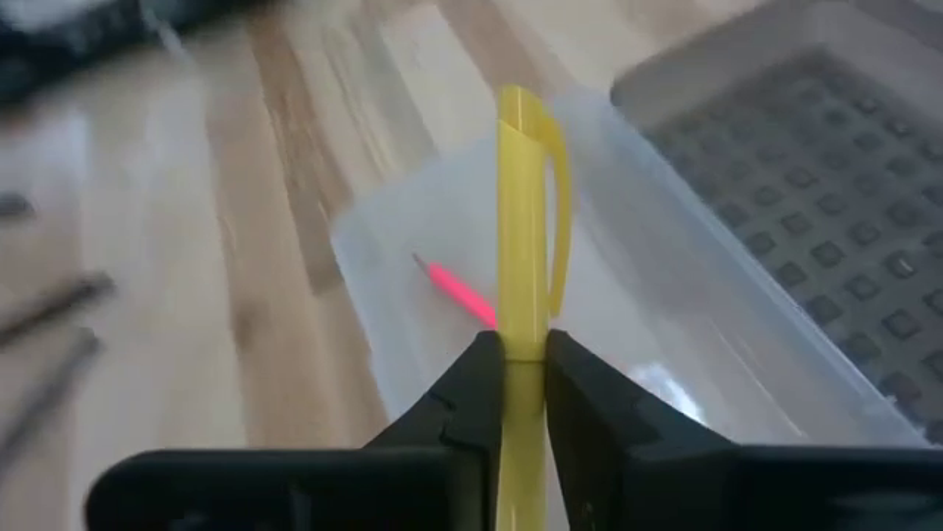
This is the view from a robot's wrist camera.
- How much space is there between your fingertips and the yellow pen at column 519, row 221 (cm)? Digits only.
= 2.9
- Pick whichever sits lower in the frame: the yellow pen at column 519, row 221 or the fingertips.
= the fingertips
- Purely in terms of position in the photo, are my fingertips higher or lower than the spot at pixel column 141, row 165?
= lower
